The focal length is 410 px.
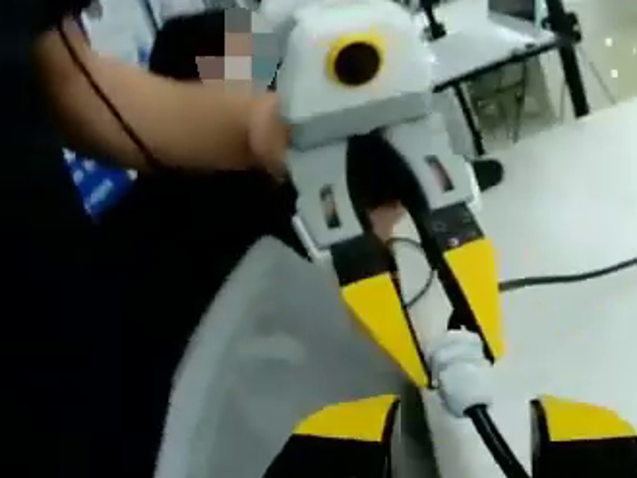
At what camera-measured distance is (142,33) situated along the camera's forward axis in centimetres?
185.5

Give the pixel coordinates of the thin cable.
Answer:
[496,446]

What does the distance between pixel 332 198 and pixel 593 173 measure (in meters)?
0.411

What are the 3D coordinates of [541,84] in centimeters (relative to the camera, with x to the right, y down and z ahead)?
(110.5, -80.1, 176.0)

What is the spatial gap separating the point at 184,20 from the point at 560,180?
654 millimetres

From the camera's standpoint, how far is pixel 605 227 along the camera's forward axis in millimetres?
348

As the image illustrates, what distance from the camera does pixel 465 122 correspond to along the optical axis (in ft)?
5.128

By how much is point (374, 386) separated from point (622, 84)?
2713 mm

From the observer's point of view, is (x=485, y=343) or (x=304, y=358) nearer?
(x=485, y=343)

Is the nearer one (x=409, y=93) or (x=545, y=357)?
(x=409, y=93)

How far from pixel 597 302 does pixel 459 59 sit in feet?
1.591

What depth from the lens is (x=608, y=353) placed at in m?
0.250

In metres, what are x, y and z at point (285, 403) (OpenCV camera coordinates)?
(-0.032, 0.126, 0.302)

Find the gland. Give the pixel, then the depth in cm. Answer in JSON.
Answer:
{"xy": [459, 380], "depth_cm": 12.8}

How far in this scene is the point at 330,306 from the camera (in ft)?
1.236

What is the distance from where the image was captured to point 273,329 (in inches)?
13.11

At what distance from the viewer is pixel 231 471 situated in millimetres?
242

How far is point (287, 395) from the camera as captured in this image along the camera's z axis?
0.306 m

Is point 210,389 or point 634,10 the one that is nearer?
point 210,389
